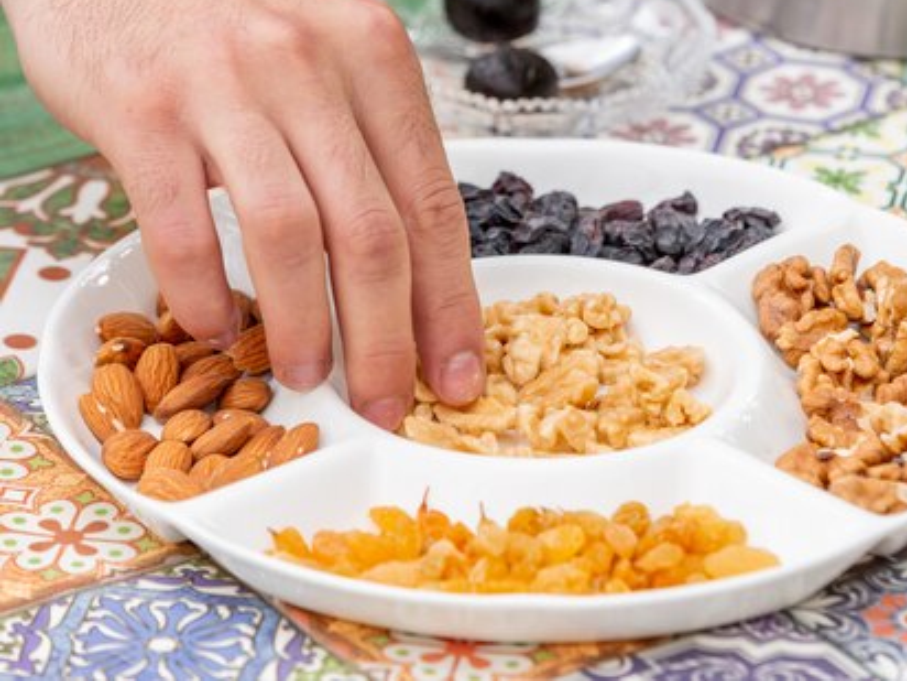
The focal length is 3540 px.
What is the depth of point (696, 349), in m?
0.929
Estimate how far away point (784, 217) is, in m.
0.984
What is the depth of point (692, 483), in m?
0.877
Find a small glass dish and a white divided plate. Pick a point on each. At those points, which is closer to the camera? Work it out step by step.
Small glass dish: at (560, 23), depth ≈ 113.8 cm
White divided plate: at (569, 483), depth ≈ 87.2 cm
Compare the depths: 87.2 < 113.8
Answer: white divided plate
